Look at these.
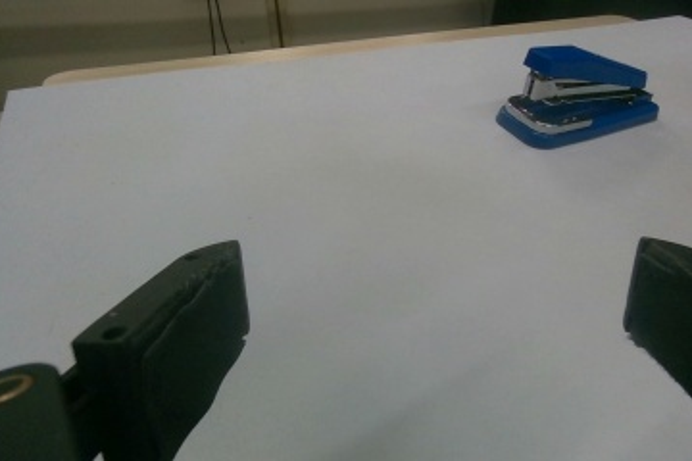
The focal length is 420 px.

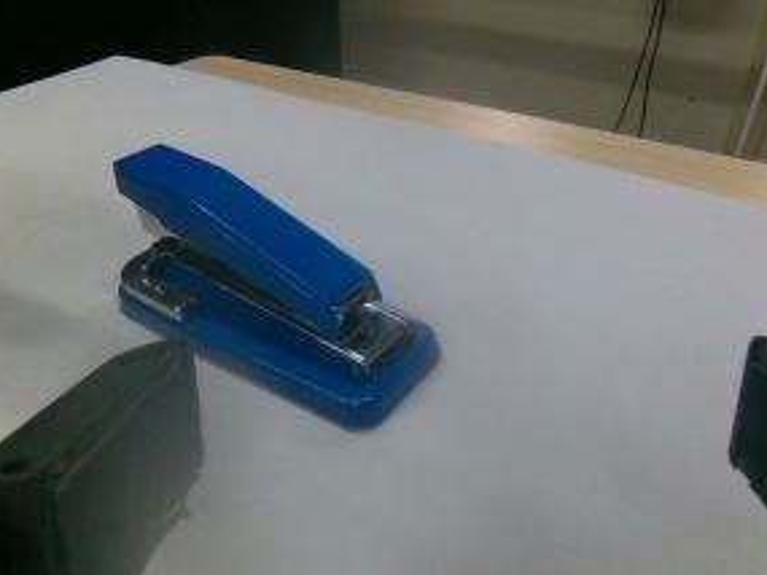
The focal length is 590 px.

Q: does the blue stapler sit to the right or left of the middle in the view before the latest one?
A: Right.
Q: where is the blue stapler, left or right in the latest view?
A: Left.
